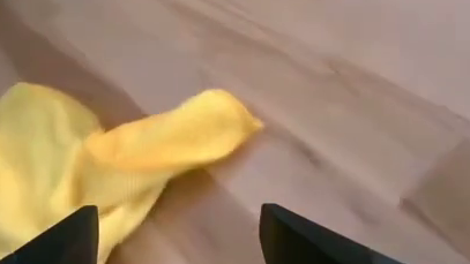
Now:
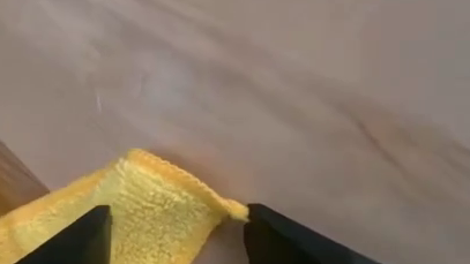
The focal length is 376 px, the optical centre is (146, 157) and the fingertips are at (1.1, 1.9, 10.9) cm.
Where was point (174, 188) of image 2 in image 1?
[227, 108]
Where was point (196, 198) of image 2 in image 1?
[238, 115]
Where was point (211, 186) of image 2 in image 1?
[247, 109]
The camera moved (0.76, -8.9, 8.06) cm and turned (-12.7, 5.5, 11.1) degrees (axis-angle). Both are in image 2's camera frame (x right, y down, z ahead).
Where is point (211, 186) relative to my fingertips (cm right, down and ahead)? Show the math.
Match in image 1: (247, 109)
Lens distortion: small
Without the rotation = (247, 109) rotated by (12.7, -5.5, -11.1) degrees = (194, 6)
Shift in y = 6 - 186 = -180 px
Pixels from centre = 6 - 157 = -151 px
Depth = (focal length × move down - pixels from centre × move ahead) / shift = (376 × (-8.9) - (-151) × 8.06) / (-180) = (-3346.4 - (-1217.06)) / (-180) = -2129.34 / (-180) = 11.8 cm
Right of the camera = (x - centre x) × depth / focal length = (211 - 146) × 11.8 / 376 = 2.0 cm
Down from the camera = (y - centre y) × depth / focal length = (186 - 157) × 11.8 / 376 = 0.9 cm
Offset = (right, down, depth) - fingertips = (2.0, 0.9, 11.8) - (1.1, 1.9, 10.9) = (0.9, -1.0, 0.9) cm
Between the fingers? maybe
